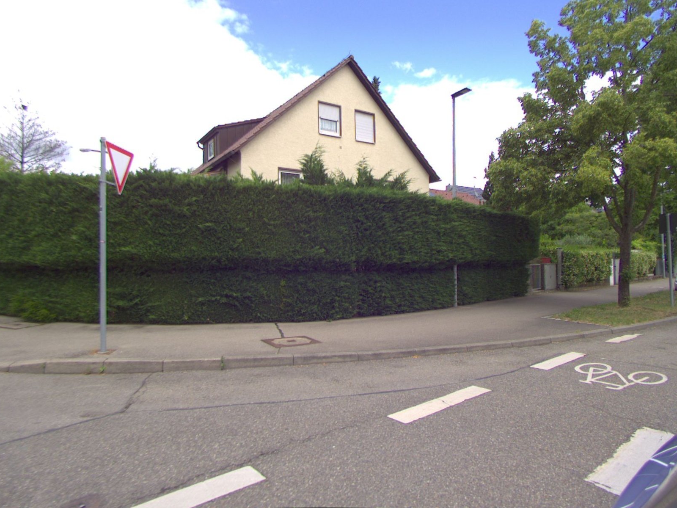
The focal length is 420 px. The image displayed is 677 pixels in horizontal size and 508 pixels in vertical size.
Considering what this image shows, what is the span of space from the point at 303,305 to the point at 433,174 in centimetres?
1371

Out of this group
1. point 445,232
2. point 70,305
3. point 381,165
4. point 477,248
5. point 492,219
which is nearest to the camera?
point 70,305

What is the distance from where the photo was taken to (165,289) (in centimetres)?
837

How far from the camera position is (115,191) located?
7903 mm

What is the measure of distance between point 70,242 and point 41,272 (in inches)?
53.8

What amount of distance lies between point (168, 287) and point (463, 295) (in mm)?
8252

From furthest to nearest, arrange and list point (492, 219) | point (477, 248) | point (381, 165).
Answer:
point (381, 165) → point (492, 219) → point (477, 248)

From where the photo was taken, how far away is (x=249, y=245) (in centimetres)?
834

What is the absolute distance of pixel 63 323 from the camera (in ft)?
27.4

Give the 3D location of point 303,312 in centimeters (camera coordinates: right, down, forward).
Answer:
(-77, 120, 904)

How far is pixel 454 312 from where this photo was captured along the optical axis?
10589 mm

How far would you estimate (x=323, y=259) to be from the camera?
9.05m

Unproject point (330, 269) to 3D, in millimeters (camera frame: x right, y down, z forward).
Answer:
(-182, 328, 9462)

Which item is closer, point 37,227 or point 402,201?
point 37,227

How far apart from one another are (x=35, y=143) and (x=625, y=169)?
1653 inches

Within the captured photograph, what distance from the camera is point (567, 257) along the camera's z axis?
60.8 ft

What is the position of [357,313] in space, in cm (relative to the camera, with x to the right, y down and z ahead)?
(44, 135, 994)

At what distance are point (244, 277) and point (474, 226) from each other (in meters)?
7.04

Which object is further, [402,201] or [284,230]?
[402,201]

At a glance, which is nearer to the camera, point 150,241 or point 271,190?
point 150,241

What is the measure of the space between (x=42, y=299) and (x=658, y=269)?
122 feet

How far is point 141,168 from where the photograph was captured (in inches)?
313

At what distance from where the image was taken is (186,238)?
8.00 metres
